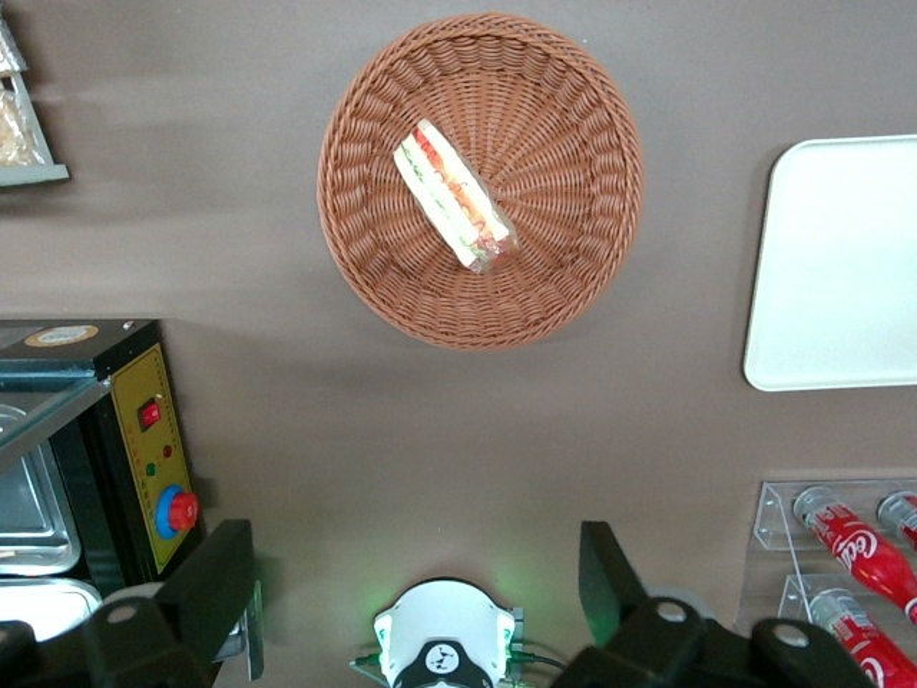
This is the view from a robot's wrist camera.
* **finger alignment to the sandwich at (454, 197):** 0.8 centimeters right, 13.0 centimeters up
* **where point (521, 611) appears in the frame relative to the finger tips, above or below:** below
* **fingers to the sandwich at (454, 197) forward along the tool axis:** 33.6 centimeters
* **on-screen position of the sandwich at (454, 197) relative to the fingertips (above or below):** above
